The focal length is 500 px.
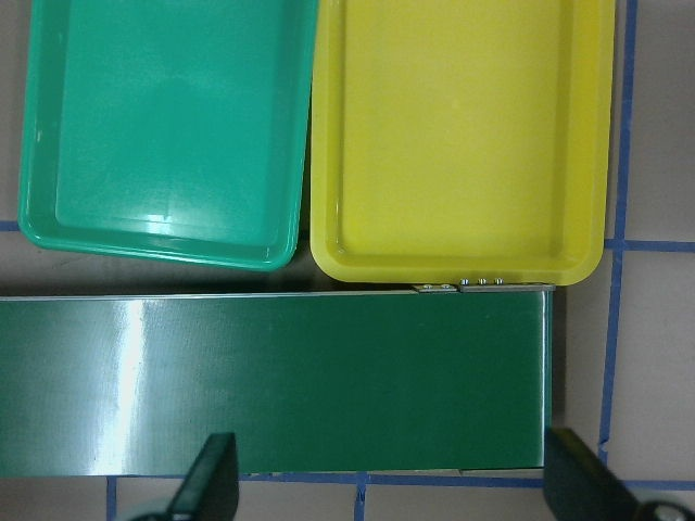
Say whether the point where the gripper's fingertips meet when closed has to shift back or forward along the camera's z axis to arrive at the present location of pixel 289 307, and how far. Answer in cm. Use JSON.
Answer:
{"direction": "forward", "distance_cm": 25.2}

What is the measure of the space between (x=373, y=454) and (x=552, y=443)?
305 millimetres

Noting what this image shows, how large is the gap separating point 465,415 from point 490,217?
0.601ft

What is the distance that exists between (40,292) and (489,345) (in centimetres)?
41.9

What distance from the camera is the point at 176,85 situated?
465 mm

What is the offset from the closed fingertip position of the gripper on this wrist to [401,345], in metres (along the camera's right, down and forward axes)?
(0.028, 0.013, 0.255)

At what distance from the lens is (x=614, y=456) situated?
1.630 feet

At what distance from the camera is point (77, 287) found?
48.0 centimetres

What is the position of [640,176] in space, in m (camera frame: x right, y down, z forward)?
(0.272, -0.077, 0.477)

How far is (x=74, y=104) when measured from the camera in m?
0.46

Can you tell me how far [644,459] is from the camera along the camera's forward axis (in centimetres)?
49.8

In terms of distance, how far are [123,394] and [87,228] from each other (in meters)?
0.16

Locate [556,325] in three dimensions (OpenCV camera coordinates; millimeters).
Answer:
(196, 66, 486)

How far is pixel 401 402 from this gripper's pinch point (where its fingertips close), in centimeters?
26.7

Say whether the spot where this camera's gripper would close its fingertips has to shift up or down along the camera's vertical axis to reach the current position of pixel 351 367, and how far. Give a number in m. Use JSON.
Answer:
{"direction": "down", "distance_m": 0.031}

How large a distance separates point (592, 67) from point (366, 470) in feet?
1.32

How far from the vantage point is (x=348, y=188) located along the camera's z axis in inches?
18.65

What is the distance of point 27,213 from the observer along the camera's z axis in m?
0.45

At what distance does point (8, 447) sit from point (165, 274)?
191 millimetres

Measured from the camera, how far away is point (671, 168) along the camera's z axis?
0.48 metres

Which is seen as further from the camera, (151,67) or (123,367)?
(151,67)

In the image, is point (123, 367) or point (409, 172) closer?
point (123, 367)

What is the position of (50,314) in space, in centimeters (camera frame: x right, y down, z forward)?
(-24.8, 4.7, 40.9)

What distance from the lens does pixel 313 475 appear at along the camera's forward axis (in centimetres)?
49.3
